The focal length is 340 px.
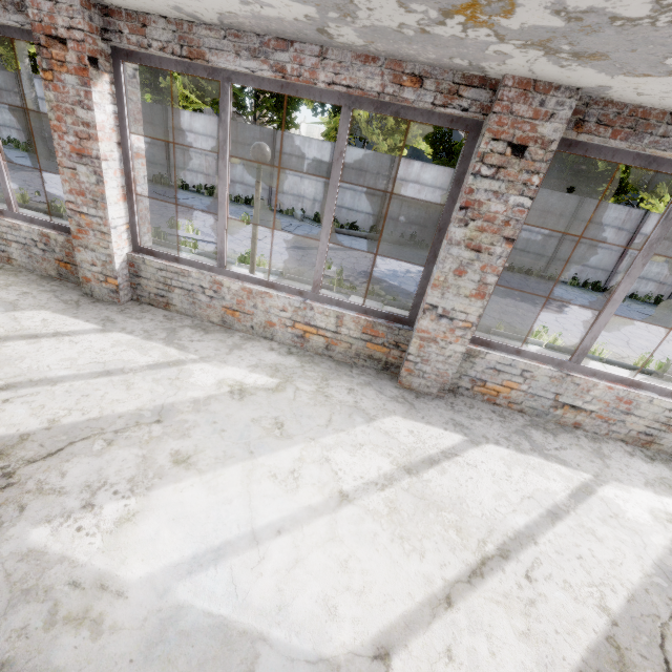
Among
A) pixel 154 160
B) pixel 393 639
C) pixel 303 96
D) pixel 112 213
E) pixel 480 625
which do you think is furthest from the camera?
pixel 154 160

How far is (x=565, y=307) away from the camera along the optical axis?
12.9 metres

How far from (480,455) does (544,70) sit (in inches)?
131

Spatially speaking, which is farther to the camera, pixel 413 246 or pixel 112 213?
pixel 413 246

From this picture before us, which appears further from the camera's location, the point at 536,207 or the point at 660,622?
the point at 536,207

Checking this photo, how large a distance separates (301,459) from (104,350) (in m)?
2.60

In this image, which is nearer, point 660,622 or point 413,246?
point 660,622

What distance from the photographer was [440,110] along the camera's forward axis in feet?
10.0

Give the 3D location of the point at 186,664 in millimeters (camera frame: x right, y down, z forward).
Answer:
(-780, 1711, 1752)

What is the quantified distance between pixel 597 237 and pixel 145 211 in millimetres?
18999

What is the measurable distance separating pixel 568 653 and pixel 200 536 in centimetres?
248

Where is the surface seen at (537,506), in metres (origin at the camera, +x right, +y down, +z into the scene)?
(1.82, 1.55, 3.04)

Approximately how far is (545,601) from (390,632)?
3.90ft

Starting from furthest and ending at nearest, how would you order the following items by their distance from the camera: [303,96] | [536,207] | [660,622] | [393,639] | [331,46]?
1. [536,207]
2. [303,96]
3. [331,46]
4. [660,622]
5. [393,639]

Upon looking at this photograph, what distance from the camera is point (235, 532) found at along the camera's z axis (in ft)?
7.74

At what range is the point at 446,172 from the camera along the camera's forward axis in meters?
16.0

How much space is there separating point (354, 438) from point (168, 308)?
10.6 feet

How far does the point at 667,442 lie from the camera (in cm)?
399

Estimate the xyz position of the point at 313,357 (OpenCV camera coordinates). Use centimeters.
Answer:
(-30, 28, 445)

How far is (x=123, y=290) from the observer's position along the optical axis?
4.62m

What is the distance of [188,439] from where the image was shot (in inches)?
116

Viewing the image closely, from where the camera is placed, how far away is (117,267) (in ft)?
14.4

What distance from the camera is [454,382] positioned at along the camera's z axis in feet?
14.0
